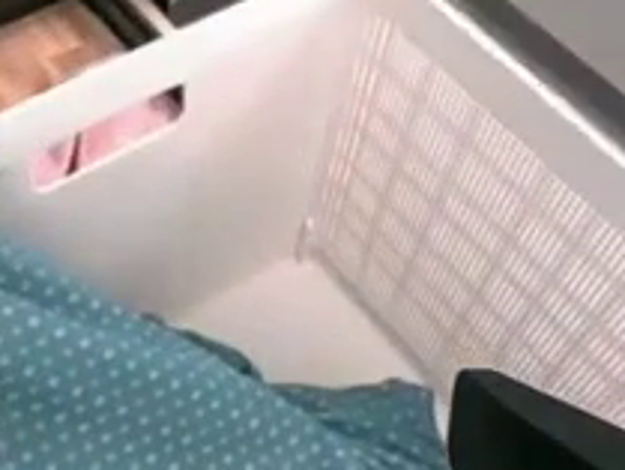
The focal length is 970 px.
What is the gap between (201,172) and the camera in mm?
485

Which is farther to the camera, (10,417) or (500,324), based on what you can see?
(500,324)

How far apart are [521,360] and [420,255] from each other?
0.074 metres

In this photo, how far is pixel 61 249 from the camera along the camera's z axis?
448 mm

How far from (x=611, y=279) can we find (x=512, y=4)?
1.662 metres

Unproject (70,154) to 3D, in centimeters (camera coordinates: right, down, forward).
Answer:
(-10.9, -3.6, 42.4)

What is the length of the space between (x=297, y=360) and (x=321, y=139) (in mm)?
130

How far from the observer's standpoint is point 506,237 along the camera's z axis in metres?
0.468

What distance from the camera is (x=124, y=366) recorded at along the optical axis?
0.343 metres

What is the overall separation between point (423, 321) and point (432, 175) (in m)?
0.098

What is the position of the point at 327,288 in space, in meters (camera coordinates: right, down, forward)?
(0.007, 0.033, 0.597)

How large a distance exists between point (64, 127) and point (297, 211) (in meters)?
0.205

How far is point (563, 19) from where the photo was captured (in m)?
2.006

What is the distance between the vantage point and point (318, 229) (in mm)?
585

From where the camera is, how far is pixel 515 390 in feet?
0.343

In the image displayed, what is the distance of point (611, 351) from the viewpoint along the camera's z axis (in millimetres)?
448

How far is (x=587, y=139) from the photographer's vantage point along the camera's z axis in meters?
0.412

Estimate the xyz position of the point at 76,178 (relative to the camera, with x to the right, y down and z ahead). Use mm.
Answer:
(-105, -25, 421)

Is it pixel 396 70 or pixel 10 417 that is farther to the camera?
pixel 396 70

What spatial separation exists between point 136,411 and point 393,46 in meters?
0.222
